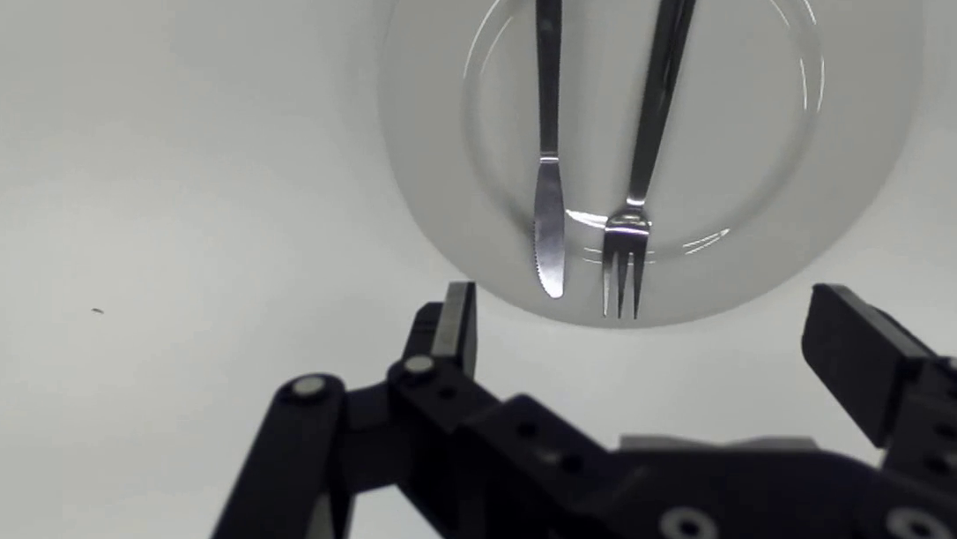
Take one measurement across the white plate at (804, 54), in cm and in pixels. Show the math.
Real size ≈ 25.7 cm
Edges: (382, 122), (911, 116)
Size in the image = √((911 - 382)² + (122 - 116)²) = 529 px
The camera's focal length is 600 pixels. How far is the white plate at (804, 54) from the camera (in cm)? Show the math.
Depth = focal length · real size / size in the image = 600 · 25.7 / 529 = 29.1 cm
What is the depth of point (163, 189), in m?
0.355
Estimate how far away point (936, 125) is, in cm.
31.9
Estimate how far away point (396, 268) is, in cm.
37.8
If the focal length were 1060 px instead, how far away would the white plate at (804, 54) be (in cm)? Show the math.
Depth = focal length · real size / size in the image = 1060 · 25.7 / 529 = 51.5 cm
